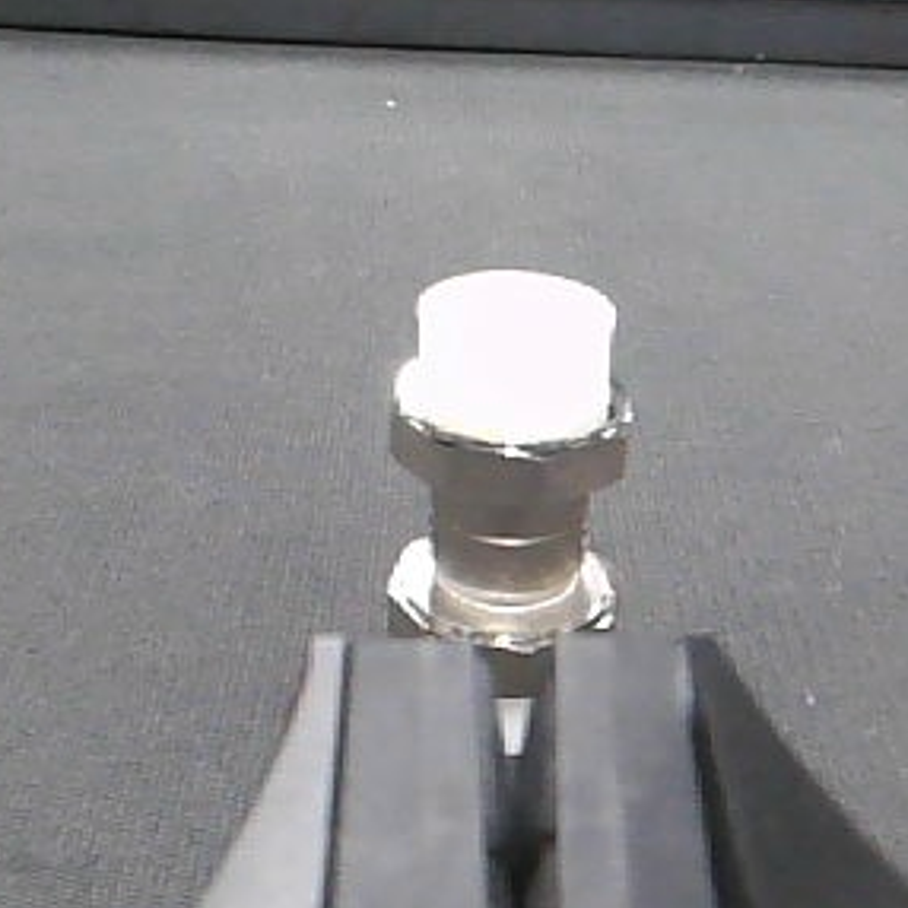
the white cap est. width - 3.7 cm.
